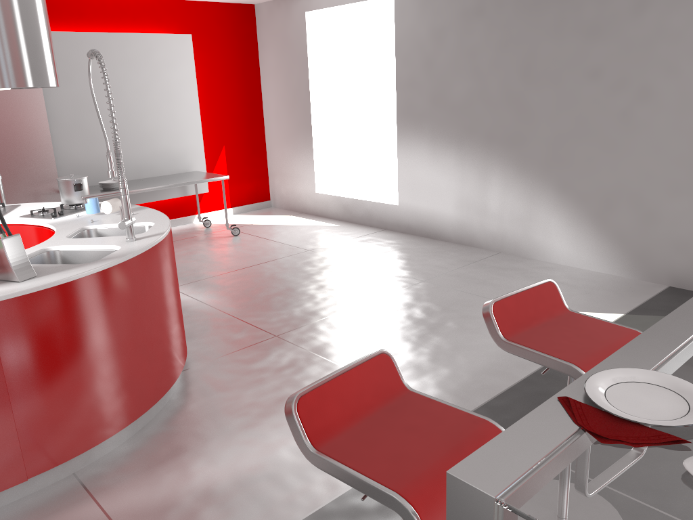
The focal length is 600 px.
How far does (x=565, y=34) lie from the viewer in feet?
15.6

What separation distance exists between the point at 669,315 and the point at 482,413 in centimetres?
160

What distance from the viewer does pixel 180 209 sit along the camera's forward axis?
7.40 metres

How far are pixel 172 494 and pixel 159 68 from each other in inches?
209

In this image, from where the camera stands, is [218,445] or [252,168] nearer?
[218,445]

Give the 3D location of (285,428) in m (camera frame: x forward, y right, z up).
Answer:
(2.91, -0.30, -0.82)

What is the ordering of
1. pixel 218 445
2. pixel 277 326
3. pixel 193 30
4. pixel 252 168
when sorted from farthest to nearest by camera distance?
pixel 252 168 > pixel 193 30 > pixel 277 326 > pixel 218 445

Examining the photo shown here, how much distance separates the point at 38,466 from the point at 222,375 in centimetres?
116

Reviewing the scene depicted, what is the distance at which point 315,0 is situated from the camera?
6.75m

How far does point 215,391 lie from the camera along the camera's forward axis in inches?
130

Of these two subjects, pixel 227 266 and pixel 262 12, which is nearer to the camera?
pixel 227 266

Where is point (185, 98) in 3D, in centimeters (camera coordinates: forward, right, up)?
(687, -184, 185)

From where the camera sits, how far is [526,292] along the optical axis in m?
2.17

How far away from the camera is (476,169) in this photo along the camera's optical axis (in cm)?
565

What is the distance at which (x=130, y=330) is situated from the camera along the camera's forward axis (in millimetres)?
2795

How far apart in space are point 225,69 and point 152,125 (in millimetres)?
1358

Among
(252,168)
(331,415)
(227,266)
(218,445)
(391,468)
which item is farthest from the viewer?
(252,168)

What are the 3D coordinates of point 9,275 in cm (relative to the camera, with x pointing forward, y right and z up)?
(242, -136, -6)

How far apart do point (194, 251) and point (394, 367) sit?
479cm

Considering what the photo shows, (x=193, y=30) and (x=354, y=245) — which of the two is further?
(x=193, y=30)

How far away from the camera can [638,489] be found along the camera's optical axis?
34.8 inches

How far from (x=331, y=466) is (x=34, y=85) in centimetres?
319

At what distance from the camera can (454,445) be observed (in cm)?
145
